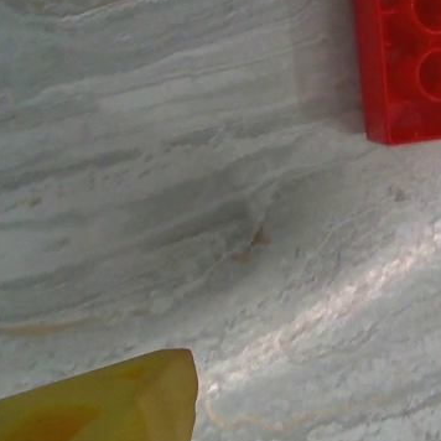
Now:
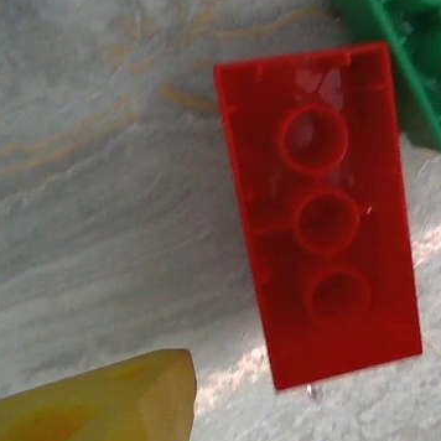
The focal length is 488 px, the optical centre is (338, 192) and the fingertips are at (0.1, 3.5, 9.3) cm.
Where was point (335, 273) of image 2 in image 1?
[440, 51]
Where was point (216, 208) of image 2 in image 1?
[331, 17]
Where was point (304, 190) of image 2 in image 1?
out of view
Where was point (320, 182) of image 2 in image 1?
out of view
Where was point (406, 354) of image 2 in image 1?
out of view
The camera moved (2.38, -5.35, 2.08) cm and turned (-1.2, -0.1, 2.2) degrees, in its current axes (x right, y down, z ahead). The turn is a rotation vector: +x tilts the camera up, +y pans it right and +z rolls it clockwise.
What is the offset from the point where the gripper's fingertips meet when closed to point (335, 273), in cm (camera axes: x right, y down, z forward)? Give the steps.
Match in image 1: (440, 51)
Lens distortion: small
Without the rotation = (440, 51) rotated by (1.2, 0.1, -2.2) degrees = (436, 36)
Shift in y = 36 - 273 = -237 px
Pixels from centre = 36 - 192 = -156 px
Depth = (focal length * move down - pixels from centre * move ahead) / shift = (488 * (-5.35) - (-156) * 2.08) / (-237) = (-2610.8 - (-324.48)) / (-237) = -2286.32 / (-237) = 9.6 cm
Right of the camera = (x - centre x) * depth / focal length = (335 - 338) * 9.6 / 488 = -0.1 cm
Down from the camera = (y - centre y) * depth / focal length = (273 - 192) * 9.6 / 488 = 1.6 cm
Offset = (right, down, depth) - fingertips = (-0.1, 1.6, 9.6) - (0.1, 3.5, 9.3) = (-0.2, -1.9, 0.3) cm
Between the fingers? maybe
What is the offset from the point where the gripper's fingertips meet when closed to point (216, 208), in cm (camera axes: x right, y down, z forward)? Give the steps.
Match in image 1: (331, 17)
Lens distortion: small
Without the rotation = (331, 17) rotated by (1.2, 0.1, -2.2) degrees = (325, 6)
Shift in y = 6 - 208 = -202 px
Pixels from centre = 6 - 192 = -186 px
Depth = (focal length * move down - pixels from centre * move ahead) / shift = (488 * (-5.35) - (-186) * 2.08) / (-202) = (-2610.8 - (-386.88)) / (-202) = -2223.92 / (-202) = 11.0 cm
Right of the camera = (x - centre x) * depth / focal length = (216 - 338) * 11.0 / 488 = -2.8 cm
Down from the camera = (y - centre y) * depth / focal length = (208 - 192) * 11.0 / 488 = 0.4 cm
Offset = (right, down, depth) - fingertips = (-2.8, 0.4, 11.0) - (0.1, 3.5, 9.3) = (-2.9, -3.1, 1.7) cm
Between the fingers? no
